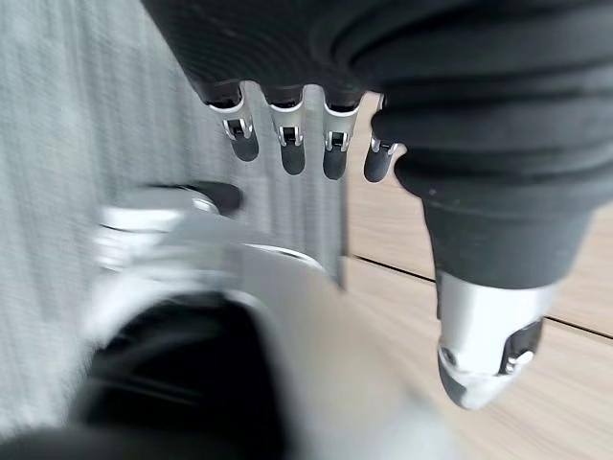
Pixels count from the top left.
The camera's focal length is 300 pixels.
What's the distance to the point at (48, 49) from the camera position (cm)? It's roughly 44.9 cm from the lens.
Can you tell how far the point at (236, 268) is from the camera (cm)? Roughly 15.7 cm.
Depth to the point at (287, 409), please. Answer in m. I'd estimate 0.102 m.
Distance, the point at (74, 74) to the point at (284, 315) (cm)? The distance is about 58.3 cm.
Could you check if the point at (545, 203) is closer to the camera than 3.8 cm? no
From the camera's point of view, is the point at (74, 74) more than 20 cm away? yes
